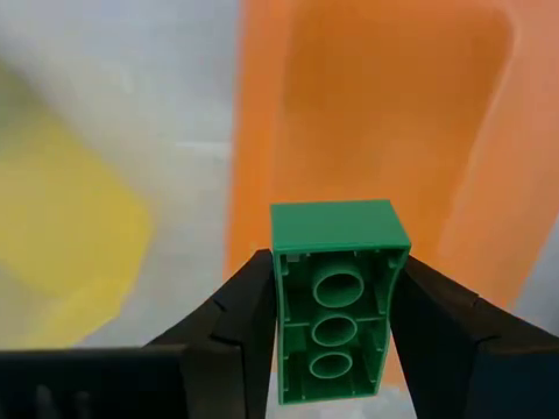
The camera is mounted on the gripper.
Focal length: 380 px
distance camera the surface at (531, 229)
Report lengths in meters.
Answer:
0.212
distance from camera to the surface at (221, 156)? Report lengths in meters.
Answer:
0.215
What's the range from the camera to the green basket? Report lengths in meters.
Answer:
Not visible
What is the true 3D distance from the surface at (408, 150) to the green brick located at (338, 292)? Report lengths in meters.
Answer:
0.128
